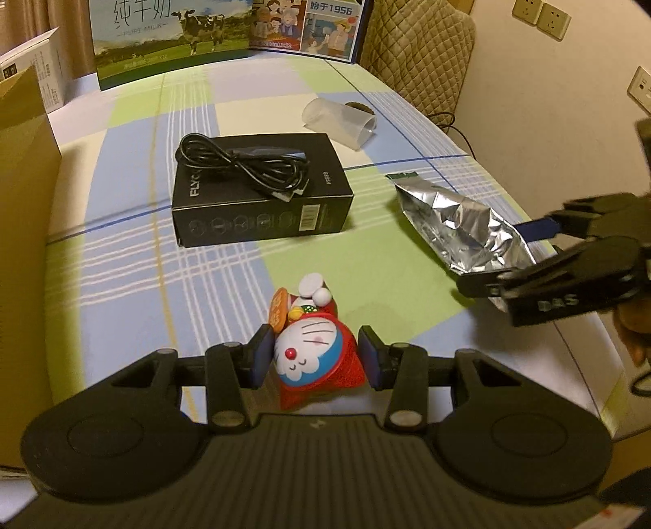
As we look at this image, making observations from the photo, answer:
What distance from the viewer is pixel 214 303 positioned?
19.2 centimetres

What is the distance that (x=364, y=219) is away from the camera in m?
0.26

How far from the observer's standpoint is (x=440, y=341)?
0.20 m

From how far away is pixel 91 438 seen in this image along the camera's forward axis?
42 mm

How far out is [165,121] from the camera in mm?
308

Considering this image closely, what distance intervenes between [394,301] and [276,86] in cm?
35.5

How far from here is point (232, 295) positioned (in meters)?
0.20

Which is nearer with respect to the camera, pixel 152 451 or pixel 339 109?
pixel 152 451

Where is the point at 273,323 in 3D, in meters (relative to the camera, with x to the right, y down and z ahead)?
(-0.023, 0.033, 0.151)

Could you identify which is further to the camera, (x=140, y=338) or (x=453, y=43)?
(x=453, y=43)

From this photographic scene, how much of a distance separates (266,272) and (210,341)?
0.207 ft

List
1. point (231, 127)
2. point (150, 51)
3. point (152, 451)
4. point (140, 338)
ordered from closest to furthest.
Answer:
point (152, 451) < point (140, 338) < point (231, 127) < point (150, 51)

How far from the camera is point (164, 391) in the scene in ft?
0.22

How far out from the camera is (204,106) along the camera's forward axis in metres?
0.34

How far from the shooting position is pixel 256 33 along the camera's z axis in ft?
1.51

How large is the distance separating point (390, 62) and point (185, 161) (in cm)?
64.4

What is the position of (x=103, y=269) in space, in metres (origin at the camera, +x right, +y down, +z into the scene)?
(-0.164, 0.009, 0.189)

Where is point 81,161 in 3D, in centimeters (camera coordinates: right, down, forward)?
(-26.8, -11.0, 25.2)

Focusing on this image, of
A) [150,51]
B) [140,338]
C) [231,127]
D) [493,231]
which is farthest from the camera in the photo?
[150,51]

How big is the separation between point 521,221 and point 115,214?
428 mm

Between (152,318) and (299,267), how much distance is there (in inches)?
4.35

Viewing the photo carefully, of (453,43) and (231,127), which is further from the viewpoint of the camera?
(453,43)

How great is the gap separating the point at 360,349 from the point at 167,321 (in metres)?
0.13
